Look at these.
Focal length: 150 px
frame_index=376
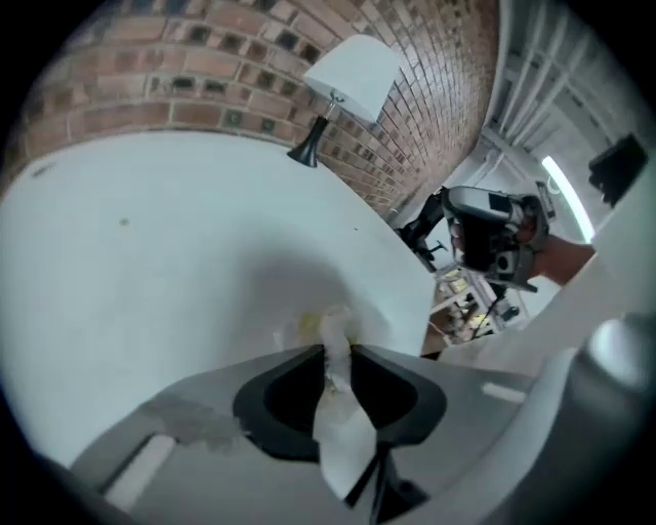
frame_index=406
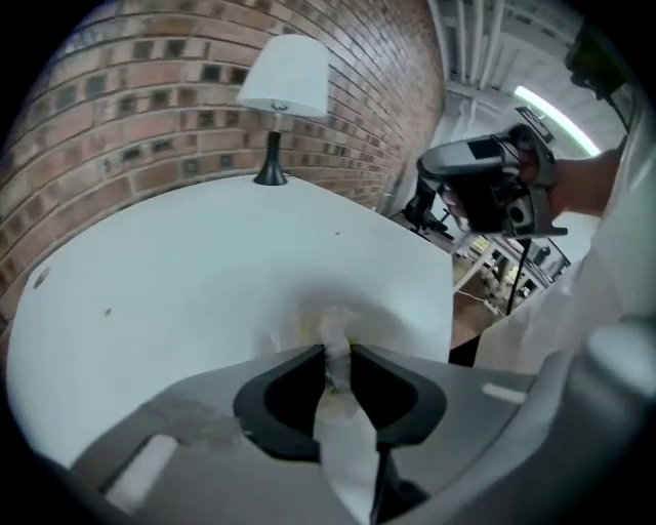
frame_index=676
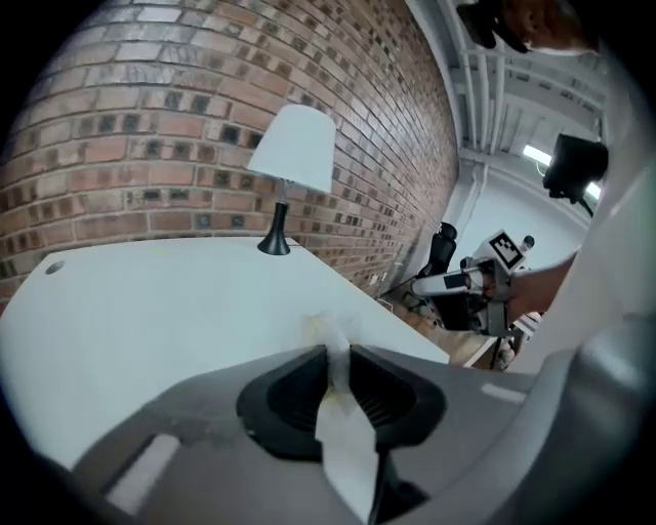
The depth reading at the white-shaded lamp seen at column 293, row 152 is 27 centimetres.
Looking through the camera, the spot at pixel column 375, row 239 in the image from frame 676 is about 108 centimetres away.
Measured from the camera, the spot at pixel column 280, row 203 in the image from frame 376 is 21 centimetres away.
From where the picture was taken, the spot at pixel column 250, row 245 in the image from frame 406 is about 18 centimetres away.
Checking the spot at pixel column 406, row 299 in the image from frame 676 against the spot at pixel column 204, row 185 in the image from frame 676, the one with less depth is the spot at pixel column 204, row 185 in the image from frame 676.
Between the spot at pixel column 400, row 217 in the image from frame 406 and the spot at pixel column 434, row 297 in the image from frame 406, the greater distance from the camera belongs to the spot at pixel column 400, row 217 in the image from frame 406.
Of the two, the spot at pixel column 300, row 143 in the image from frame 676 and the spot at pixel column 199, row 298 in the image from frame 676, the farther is the spot at pixel column 300, row 143 in the image from frame 676.
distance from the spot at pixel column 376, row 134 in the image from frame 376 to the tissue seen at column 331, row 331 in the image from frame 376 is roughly 87 centimetres
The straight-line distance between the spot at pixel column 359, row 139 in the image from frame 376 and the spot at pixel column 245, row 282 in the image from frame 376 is 77 centimetres.
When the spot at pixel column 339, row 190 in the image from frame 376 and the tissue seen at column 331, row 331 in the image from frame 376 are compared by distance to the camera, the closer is the tissue seen at column 331, row 331 in the image from frame 376.
